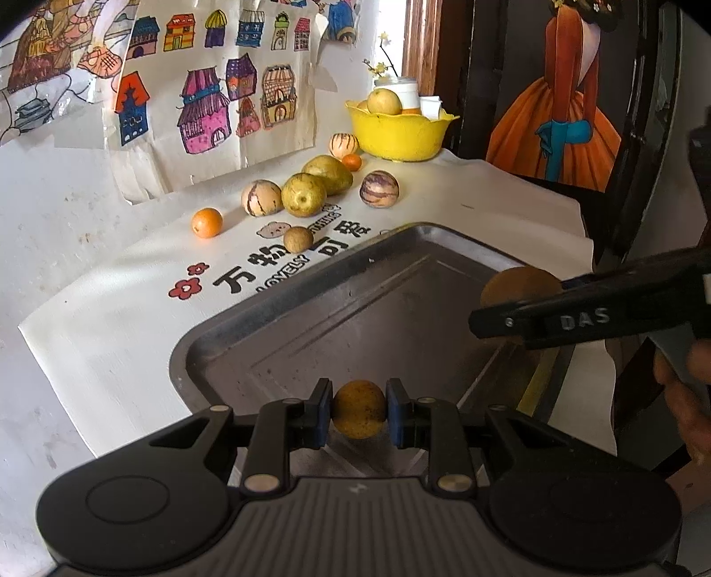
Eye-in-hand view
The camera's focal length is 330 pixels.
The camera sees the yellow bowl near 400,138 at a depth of 511 mm.
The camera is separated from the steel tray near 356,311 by 253 mm.
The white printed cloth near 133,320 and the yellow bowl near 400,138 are 488 mm apart.
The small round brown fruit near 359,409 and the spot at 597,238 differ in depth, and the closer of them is the small round brown fruit near 359,409.
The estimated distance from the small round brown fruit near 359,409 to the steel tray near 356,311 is 128 mm.
